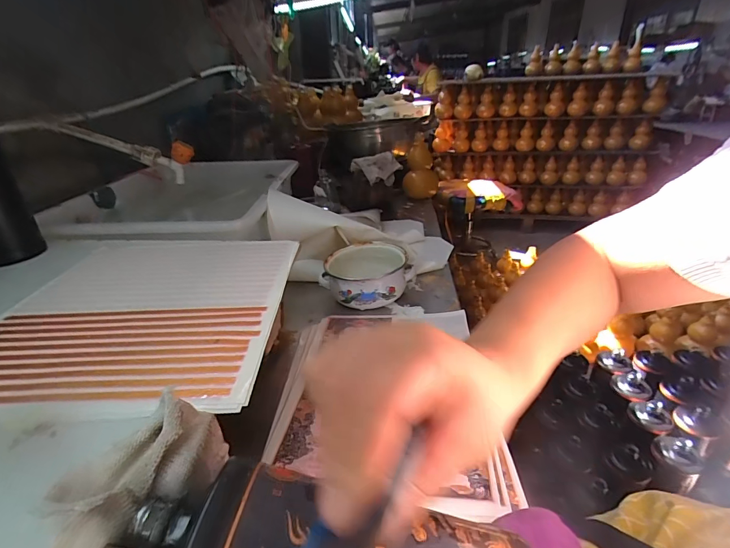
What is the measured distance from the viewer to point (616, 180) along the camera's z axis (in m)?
2.05

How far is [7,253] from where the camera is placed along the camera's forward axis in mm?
488

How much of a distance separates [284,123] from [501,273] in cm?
96.7

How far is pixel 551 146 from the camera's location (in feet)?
6.49

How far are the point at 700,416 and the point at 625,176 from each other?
1654 mm

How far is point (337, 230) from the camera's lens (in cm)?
66.2

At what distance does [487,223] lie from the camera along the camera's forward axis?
227.6 cm

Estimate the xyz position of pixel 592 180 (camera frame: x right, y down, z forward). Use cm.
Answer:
(124.3, -51.0, 206.5)

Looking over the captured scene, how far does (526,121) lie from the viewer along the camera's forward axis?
2023 millimetres

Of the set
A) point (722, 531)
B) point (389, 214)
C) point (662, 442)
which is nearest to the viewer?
point (722, 531)

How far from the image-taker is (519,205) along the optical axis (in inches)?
70.21

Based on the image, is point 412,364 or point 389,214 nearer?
point 412,364

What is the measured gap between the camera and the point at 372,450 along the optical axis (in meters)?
0.14

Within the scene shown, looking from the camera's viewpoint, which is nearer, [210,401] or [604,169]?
[210,401]

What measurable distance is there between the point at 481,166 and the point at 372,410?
226.0cm

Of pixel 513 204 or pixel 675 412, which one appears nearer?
pixel 675 412

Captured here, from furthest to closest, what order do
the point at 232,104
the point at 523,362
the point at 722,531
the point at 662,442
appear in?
the point at 232,104, the point at 662,442, the point at 722,531, the point at 523,362

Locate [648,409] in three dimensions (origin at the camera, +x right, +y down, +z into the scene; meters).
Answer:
(0.591, 0.281, 0.790)

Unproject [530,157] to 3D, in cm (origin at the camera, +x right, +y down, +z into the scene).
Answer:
(90.7, -64.1, 208.2)

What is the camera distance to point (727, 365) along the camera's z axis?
2.831 feet

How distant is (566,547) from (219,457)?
23.4 cm

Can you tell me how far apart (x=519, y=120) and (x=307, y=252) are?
1.80 meters

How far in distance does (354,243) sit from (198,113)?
2.819ft
